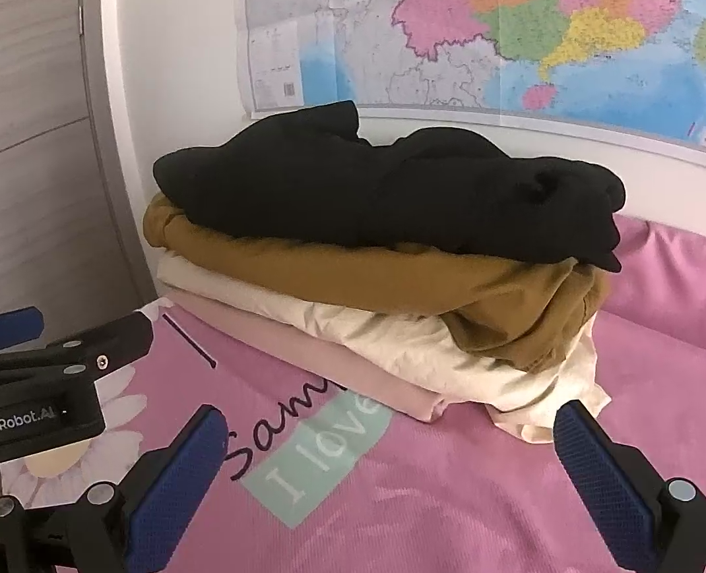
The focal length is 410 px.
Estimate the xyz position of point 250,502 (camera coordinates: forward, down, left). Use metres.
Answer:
(0.219, 0.129, 0.065)

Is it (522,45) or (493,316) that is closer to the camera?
(493,316)

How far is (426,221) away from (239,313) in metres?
0.191

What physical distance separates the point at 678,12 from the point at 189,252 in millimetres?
526

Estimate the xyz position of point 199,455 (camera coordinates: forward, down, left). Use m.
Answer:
(0.087, 0.040, 0.037)

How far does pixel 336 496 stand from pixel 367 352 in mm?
92

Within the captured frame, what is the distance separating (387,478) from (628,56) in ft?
1.391

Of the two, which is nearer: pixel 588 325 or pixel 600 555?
pixel 600 555

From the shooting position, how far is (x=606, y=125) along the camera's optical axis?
328 mm

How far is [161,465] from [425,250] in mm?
188

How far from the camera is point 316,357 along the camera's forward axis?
11.59 inches

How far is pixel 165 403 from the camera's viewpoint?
0.298m

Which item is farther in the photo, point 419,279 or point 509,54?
point 509,54

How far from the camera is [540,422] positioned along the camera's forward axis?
0.219 metres

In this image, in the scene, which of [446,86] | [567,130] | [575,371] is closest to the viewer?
[575,371]

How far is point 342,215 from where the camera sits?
0.260 meters

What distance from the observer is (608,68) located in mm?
303

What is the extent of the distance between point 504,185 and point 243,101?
63.8 cm

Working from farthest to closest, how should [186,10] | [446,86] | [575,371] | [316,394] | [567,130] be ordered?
[186,10] → [446,86] → [567,130] → [316,394] → [575,371]

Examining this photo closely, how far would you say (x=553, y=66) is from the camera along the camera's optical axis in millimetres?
341

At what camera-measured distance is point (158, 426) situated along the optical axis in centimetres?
27.5

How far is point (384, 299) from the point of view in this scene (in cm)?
23.7

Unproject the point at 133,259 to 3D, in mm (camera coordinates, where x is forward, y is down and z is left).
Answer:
(1413, -110, 847)
